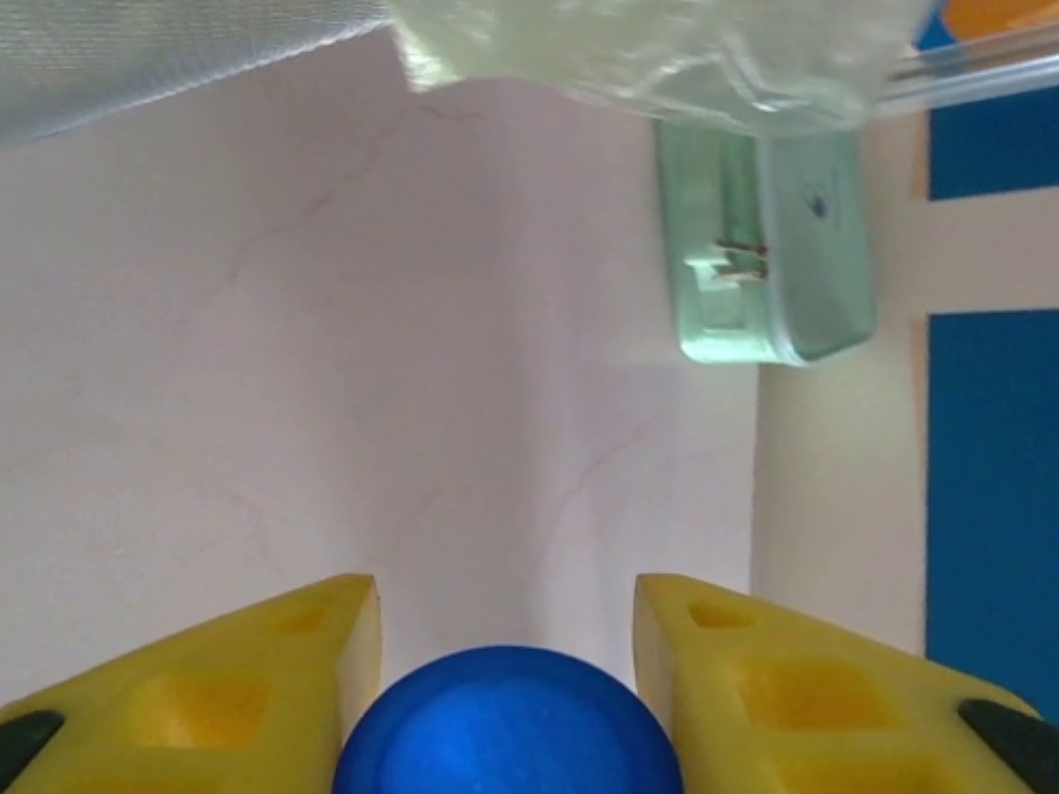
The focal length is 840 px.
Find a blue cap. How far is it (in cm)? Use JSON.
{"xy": [495, 733], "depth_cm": 6.2}
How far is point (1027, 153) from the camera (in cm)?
75.5
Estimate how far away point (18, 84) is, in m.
0.20
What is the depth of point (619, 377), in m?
0.60
